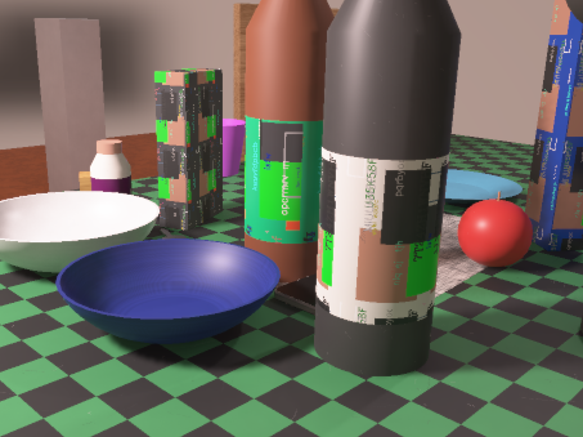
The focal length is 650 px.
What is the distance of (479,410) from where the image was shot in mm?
420

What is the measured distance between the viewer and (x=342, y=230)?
1.438 ft

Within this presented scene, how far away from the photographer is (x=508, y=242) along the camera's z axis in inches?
25.46

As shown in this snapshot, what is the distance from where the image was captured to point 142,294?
1.871ft

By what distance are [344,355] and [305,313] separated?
100mm

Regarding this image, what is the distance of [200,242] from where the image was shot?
0.605m

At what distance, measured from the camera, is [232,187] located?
0.995 meters

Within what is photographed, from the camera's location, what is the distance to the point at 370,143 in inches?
16.30

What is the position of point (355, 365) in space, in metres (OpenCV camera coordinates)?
(0.046, 0.104, 0.458)

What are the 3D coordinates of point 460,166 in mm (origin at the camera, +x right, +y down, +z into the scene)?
(310, -94, 1197)

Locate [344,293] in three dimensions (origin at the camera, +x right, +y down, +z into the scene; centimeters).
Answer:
(3.7, 5.2, 44.9)

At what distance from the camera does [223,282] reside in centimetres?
58.1

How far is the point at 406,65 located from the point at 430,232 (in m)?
0.114

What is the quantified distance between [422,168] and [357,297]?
0.098 m

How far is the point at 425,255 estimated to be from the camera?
1.450 feet

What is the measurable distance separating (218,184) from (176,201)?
0.276ft
